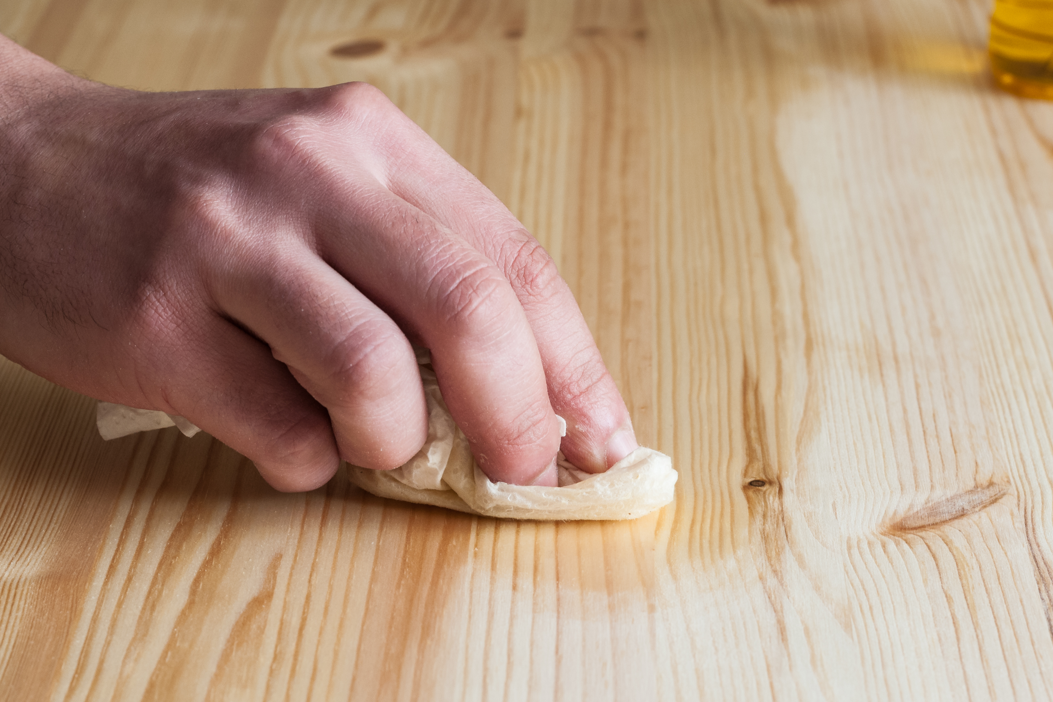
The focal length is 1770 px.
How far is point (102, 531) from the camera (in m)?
0.385
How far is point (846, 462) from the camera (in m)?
0.403
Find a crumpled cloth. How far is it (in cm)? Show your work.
Pixel: (464, 473)
Endpoints: (97, 417), (668, 499)
Span in the image = sqrt((668 - 97)^2 + (499 - 417)^2) = 577 px
Physical span ≈ 12.5 cm
Depth = focal length * physical span / span in the image = 1770 * 12.5 / 577 = 38.3 cm
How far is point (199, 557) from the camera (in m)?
0.378
